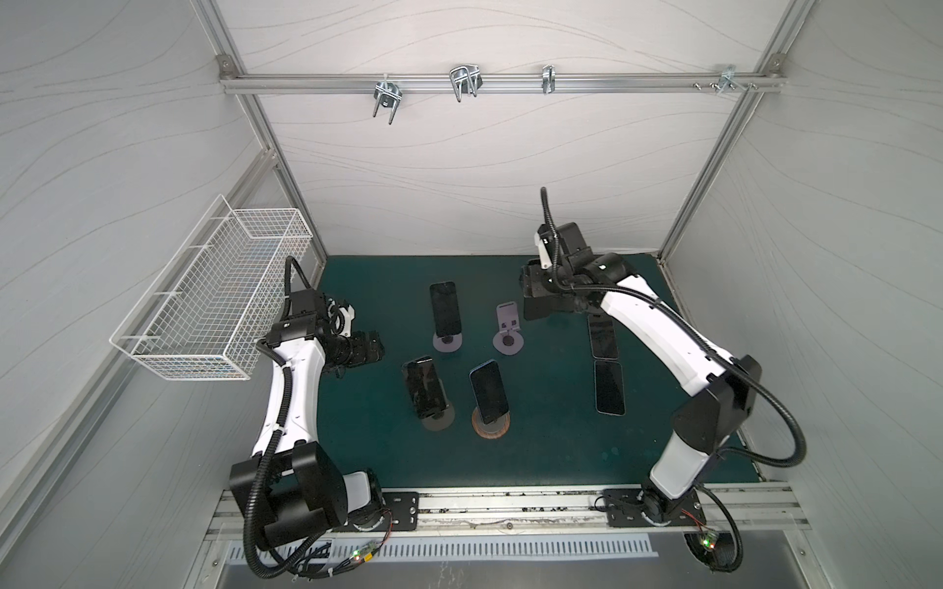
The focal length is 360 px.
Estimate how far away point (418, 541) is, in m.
0.72
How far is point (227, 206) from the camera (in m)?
0.77
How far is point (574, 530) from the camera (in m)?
0.74
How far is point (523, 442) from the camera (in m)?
0.86
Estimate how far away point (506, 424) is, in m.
0.87
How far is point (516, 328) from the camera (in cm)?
98.7
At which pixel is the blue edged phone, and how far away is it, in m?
(486, 384), 0.784 m
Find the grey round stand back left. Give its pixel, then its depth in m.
(452, 344), 1.024 m
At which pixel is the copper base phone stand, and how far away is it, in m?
(496, 428), 0.863 m
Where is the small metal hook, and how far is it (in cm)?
(548, 83), 80.2 cm
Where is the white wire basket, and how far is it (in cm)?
(207, 309), 69.9 cm
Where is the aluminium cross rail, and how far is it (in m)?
(729, 82), 0.792 m
